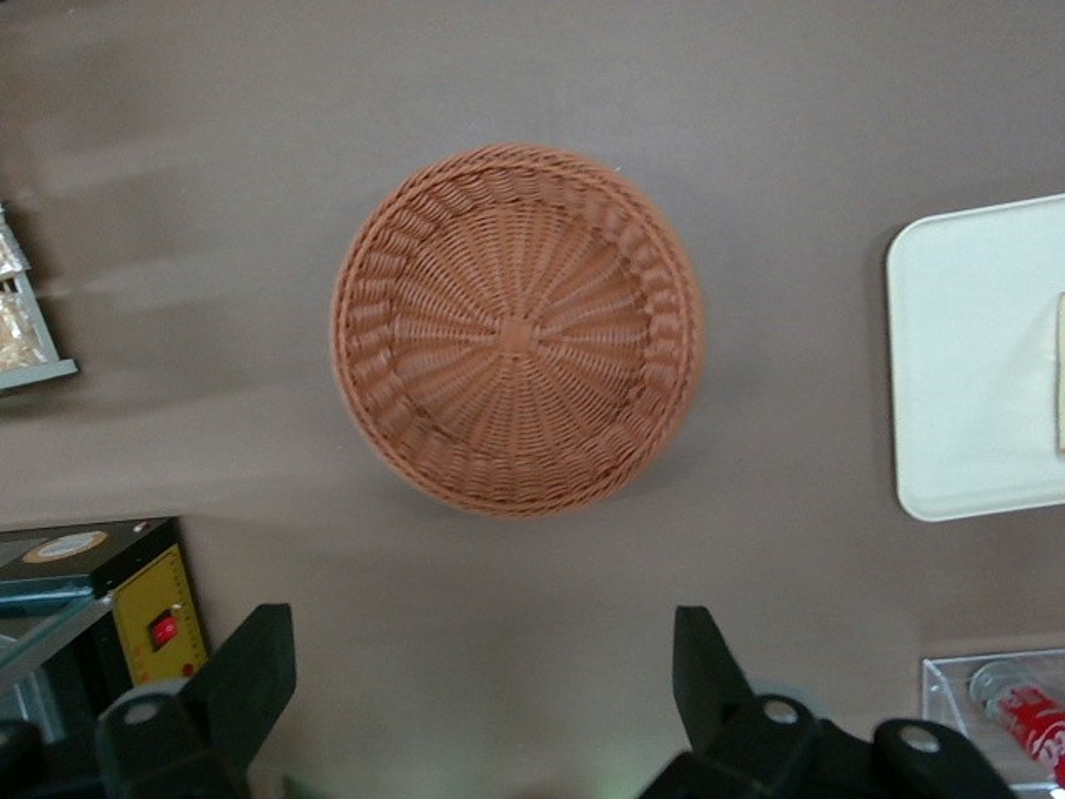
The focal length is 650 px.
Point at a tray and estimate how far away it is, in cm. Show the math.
Pixel: (974, 368)
Opposite edges: (975, 210), (975, 515)
Span in the image = 515 - 210 = 305 px
True span: about 26.7 cm
Distance = focal length * true span / span in the image = 650 * 26.7 / 305 = 56.9 cm
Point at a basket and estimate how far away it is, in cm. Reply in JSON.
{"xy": [518, 328], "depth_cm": 55.0}
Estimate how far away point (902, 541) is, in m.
0.592
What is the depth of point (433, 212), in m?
0.514
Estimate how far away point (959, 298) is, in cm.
53.9
